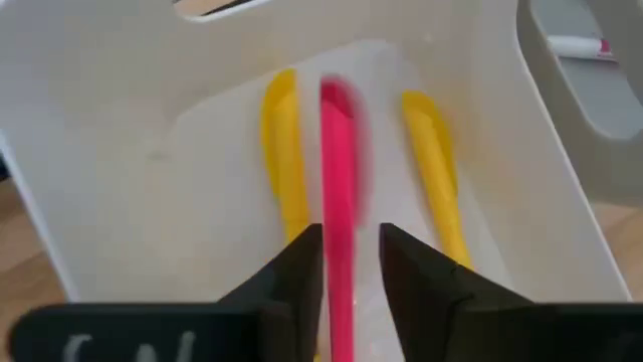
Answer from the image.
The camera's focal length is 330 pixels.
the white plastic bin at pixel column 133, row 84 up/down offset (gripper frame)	2 inches up
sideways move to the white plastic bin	3 inches left
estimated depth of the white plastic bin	4 inches
